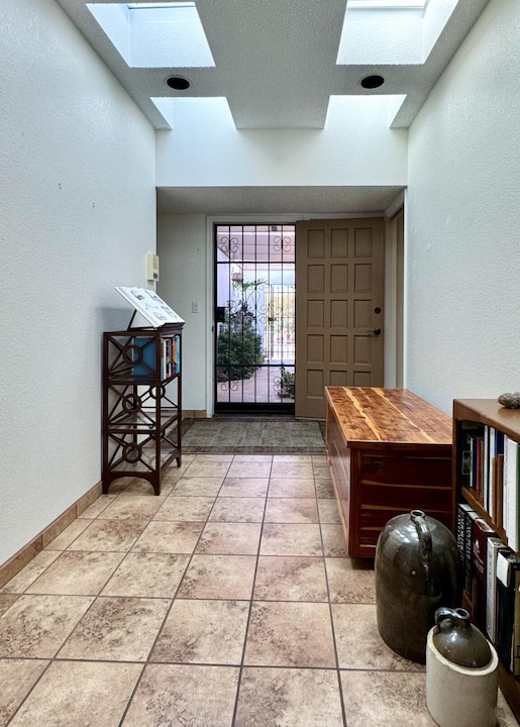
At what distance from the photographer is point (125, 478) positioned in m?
3.04

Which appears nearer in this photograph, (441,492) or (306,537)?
(441,492)

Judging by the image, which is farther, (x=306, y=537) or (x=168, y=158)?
(x=168, y=158)

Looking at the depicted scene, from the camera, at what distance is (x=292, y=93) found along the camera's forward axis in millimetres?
3147

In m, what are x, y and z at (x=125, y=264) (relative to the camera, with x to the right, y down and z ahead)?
(-0.93, -0.69, 3.18)

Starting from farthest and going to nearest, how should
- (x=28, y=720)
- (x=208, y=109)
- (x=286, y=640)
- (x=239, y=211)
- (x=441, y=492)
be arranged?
(x=239, y=211)
(x=208, y=109)
(x=441, y=492)
(x=286, y=640)
(x=28, y=720)

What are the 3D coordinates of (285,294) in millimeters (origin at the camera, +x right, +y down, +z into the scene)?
(302, -787, 5113)

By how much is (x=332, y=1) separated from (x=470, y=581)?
2.63 m

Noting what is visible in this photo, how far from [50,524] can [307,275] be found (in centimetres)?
353

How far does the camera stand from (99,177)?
273 cm

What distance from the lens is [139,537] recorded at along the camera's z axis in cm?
219

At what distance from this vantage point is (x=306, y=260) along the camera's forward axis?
481cm

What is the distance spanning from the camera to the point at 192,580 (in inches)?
70.5

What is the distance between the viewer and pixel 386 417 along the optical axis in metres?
2.31

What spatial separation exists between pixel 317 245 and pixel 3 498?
12.7ft

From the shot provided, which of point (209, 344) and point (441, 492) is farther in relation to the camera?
point (209, 344)

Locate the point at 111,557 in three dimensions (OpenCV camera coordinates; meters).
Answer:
(-0.67, 0.89, 1.99)

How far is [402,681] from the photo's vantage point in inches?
48.2

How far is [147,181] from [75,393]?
81.2 inches

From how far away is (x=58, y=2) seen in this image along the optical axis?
90.2 inches

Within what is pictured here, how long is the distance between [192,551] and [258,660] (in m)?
0.77

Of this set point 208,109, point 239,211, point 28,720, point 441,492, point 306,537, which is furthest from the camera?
point 239,211

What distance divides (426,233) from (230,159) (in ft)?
5.93
